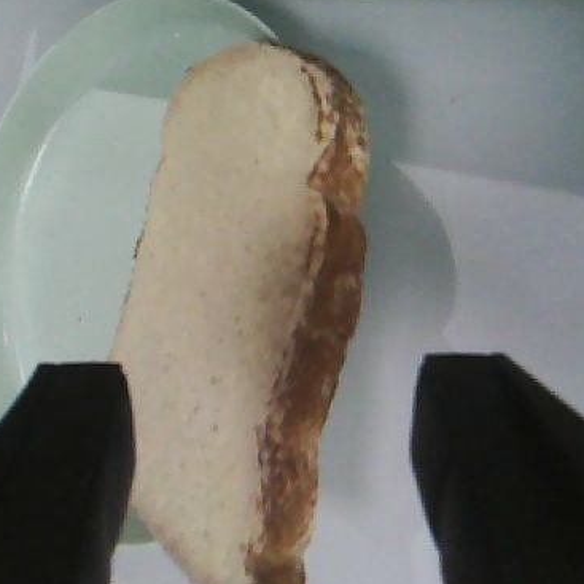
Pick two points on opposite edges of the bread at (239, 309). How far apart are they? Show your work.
Actual size ≈ 13.3 cm
Endpoints: (188, 573), (290, 50)
Apparent size = √((290 - 188)² + (573 - 50)²) = 533 px
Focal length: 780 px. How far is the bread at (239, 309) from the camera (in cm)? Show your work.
Distance = focal length × actual size / apparent size = 780 × 13.3 / 533 = 19.5 cm
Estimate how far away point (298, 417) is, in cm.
18.6
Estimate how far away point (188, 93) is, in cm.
24.0
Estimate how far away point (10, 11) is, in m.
0.379
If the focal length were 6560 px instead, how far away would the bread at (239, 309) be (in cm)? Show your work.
Distance = focal length × actual size / apparent size = 6560 × 13.3 / 533 = 163.7 cm
